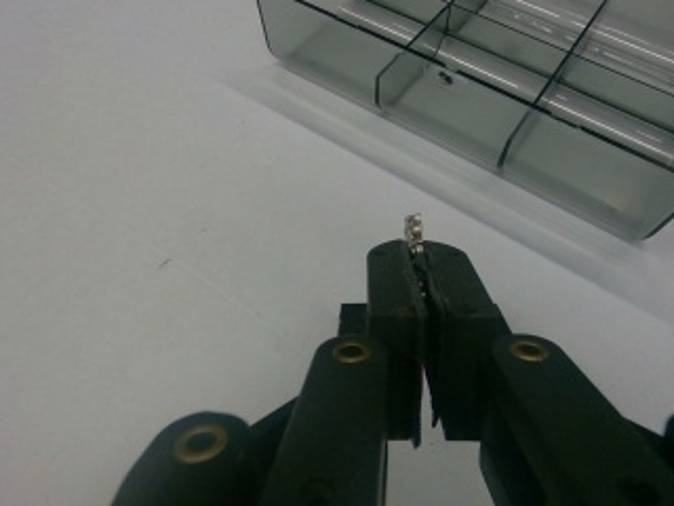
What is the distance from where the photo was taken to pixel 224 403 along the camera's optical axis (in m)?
0.151

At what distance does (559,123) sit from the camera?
0.147 metres

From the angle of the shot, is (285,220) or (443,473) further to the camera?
(285,220)

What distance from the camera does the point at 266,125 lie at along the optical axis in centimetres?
21.0

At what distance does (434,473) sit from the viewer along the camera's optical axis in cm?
13.7

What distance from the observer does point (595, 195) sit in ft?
0.548

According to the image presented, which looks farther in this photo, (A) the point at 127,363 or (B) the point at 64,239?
(B) the point at 64,239

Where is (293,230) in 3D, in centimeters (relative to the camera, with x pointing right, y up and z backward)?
(-1.7, 0.9, -18.2)

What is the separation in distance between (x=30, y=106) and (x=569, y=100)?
9.71 inches

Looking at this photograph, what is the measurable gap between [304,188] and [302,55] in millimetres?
64

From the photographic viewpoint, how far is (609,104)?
0.196m

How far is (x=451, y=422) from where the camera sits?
0.256ft

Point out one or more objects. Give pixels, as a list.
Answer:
- clear compartment box [603,190]

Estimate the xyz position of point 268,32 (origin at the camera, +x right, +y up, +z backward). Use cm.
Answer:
(-3.0, 9.8, -20.6)

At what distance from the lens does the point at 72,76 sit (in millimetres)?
229

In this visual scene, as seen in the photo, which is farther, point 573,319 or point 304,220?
point 304,220

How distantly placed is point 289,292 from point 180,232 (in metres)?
0.051

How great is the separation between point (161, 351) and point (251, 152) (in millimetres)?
90
